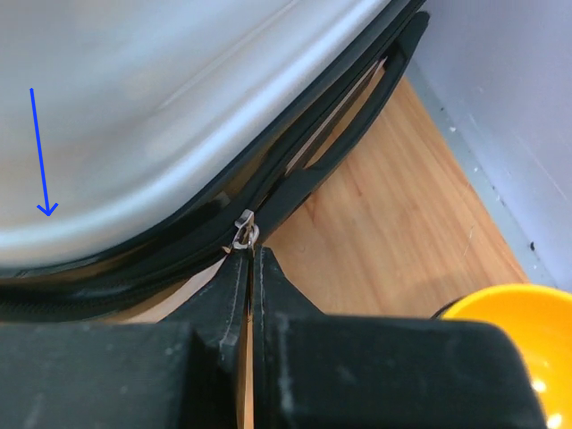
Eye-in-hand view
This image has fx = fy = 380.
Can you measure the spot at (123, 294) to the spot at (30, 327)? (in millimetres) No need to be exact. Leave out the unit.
119
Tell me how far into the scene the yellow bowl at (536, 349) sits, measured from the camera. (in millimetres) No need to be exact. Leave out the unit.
204
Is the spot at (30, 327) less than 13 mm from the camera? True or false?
False
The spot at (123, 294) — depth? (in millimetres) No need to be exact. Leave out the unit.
143
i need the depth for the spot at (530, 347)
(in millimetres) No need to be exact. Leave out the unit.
204
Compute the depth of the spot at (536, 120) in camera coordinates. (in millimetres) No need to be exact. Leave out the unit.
298
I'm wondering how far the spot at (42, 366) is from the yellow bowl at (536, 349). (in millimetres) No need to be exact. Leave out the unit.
233
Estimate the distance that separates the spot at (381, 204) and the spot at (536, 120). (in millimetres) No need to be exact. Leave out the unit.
128
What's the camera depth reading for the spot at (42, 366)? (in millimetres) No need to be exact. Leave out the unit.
30
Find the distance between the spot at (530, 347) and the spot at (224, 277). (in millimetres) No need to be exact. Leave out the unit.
177
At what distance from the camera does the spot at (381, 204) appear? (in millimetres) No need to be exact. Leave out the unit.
296
